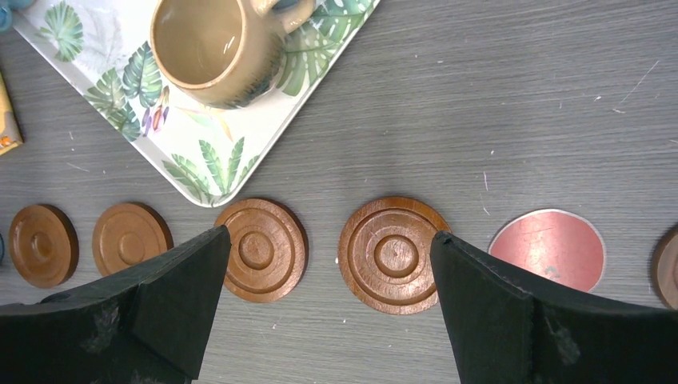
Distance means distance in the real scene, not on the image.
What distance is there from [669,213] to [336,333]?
299 millimetres

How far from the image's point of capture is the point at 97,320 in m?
0.068

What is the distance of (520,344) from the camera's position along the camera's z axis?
0.078 m

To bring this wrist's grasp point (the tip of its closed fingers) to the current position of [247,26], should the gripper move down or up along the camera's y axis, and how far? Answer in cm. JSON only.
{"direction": "up", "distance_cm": 14.1}

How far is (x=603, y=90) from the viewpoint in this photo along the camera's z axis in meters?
0.270

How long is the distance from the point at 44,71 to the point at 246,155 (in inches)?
12.00

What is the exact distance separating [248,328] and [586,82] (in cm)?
39.2

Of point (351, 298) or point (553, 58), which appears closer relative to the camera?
point (553, 58)

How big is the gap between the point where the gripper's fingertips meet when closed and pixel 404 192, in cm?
18.4

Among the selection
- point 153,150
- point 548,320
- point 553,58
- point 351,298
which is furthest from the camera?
point 153,150

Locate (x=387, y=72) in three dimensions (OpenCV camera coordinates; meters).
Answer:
(0.048, -0.113, 0.315)

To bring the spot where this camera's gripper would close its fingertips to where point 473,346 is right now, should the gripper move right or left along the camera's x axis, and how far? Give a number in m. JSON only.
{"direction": "right", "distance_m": 0.045}

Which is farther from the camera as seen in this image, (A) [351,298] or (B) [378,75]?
(A) [351,298]

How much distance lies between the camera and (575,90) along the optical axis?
27.5 cm

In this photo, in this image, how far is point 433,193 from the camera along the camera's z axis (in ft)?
1.024

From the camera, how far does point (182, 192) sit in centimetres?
36.3

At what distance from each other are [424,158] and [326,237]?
121 millimetres

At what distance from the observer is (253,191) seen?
362 mm

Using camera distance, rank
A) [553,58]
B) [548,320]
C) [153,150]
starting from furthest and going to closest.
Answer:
[153,150] > [553,58] > [548,320]

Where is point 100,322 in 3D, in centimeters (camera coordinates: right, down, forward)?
(-4.7, 2.5, 6.9)

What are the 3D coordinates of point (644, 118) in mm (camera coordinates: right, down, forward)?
(239, -60, 264)

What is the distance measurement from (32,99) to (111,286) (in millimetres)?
508

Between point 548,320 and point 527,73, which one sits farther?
point 527,73

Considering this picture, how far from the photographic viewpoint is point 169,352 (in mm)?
97

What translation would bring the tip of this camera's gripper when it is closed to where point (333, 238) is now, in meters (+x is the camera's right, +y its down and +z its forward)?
(0.001, 0.024, 0.193)

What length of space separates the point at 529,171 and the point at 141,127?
401 mm

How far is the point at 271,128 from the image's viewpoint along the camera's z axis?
346mm
